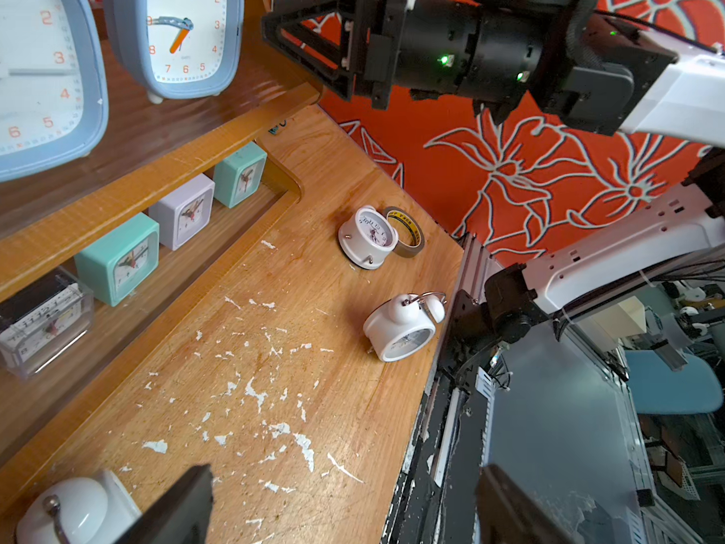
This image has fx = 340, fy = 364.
Relative to where the hand is now, is the blue clock at pixel <176, 40> left or right?
Answer:
left
What is the depth gap between the gripper fingertips and the blue clock at pixel <176, 40>, along the approach direction only? Give it in centimeters. Spell it out.
Answer:
twenty-three centimetres
How much up or down, in end-effector terms, separates the jaws' aim from the blue clock at pixel <176, 40>? Give it in centimeters. Spell it out.
Answer:
up by thirteen centimetres
